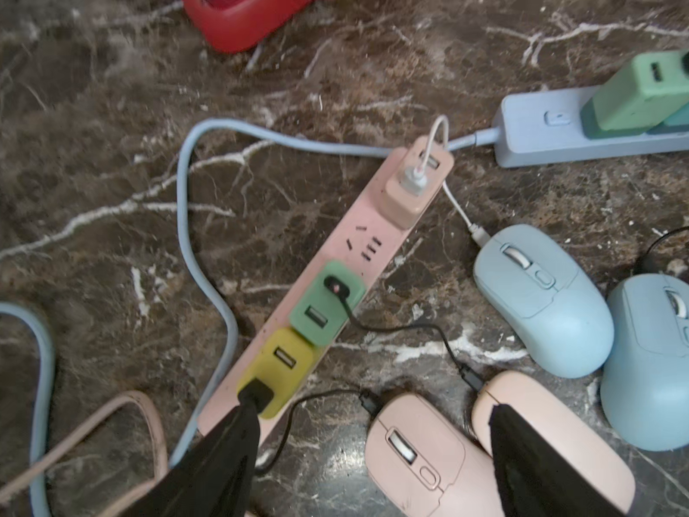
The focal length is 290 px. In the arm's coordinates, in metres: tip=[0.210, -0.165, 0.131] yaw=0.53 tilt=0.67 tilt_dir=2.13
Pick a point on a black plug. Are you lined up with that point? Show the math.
Black plug: pixel (335, 284)
Spot straight below the gripper: (373, 365)
Error right in the picture ≈ -0.018 m
Error up in the picture ≈ 0.048 m
Picture right, in the arm's axes = (cos(yaw), sin(yaw)) = (cos(0.53), sin(0.53)) = (0.863, 0.506)
Picture up, in the arm's axes = (-sin(yaw), cos(yaw)) = (-0.506, 0.863)
Move = error right × picture right + error up × picture up = -0.018 × (0.863, 0.506) + 0.048 × (-0.506, 0.863) = (-0.040, 0.032) m
Goal = tip + move = (0.210, -0.165) + (-0.040, 0.032) = (0.170, -0.133) m
Distance to move = √((-0.040)² + 0.032²) = 0.051 m
Lined up (within 0.02 m)? 0.051 ≥ 0.02, so no
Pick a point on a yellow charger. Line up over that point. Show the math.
Yellow charger: pixel (280, 367)
Spot straight below the gripper: (373, 365)
Error right in the picture ≈ -0.046 m
Error up in the picture ≈ 0.010 m
Picture right, in the arm's axes = (cos(yaw), sin(yaw)) = (cos(0.53), sin(0.53)) = (0.863, 0.506)
Picture up, in the arm's axes = (-sin(yaw), cos(yaw)) = (-0.506, 0.863)
Move = error right × picture right + error up × picture up = -0.046 × (0.863, 0.506) + 0.010 × (-0.506, 0.863) = (-0.045, -0.015) m
Goal = tip + move = (0.210, -0.165) + (-0.045, -0.015) = (0.165, -0.180) m
Distance to move = √((-0.045)² + (-0.015)²) = 0.047 m
Lined up before the move (within 0.02 m)? 0.047 ≥ 0.02, so no
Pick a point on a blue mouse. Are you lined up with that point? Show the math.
Blue mouse: pixel (530, 278)
Spot straight below the gripper: (373, 365)
Error right in the picture ≈ 0.104 m
Error up in the picture ≈ 0.055 m
Picture right, in the arm's axes = (cos(yaw), sin(yaw)) = (cos(0.53), sin(0.53)) = (0.863, 0.506)
Picture up, in the arm's axes = (-sin(yaw), cos(yaw)) = (-0.506, 0.863)
Move = error right × picture right + error up × picture up = 0.104 × (0.863, 0.506) + 0.055 × (-0.506, 0.863) = (0.062, 0.100) m
Goal = tip + move = (0.210, -0.165) + (0.062, 0.100) = (0.272, -0.065) m
Distance to move = √(0.062² + 0.100²) = 0.118 m
Lined up (within 0.02 m)? 0.118 ≥ 0.02, so no
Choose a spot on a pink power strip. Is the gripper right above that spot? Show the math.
Pink power strip: pixel (363, 228)
Spot straight below the gripper: (373, 365)
Error right in the picture ≈ -0.005 m
Error up in the picture ≈ 0.090 m
Picture right, in the arm's axes = (cos(yaw), sin(yaw)) = (cos(0.53), sin(0.53)) = (0.863, 0.506)
Picture up, in the arm's axes = (-sin(yaw), cos(yaw)) = (-0.506, 0.863)
Move = error right × picture right + error up × picture up = -0.005 × (0.863, 0.506) + 0.090 × (-0.506, 0.863) = (-0.050, 0.075) m
Goal = tip + move = (0.210, -0.165) + (-0.050, 0.075) = (0.160, -0.090) m
Distance to move = √((-0.050)² + 0.075²) = 0.090 m
Lined up (within 0.02 m)? 0.090 ≥ 0.02, so no
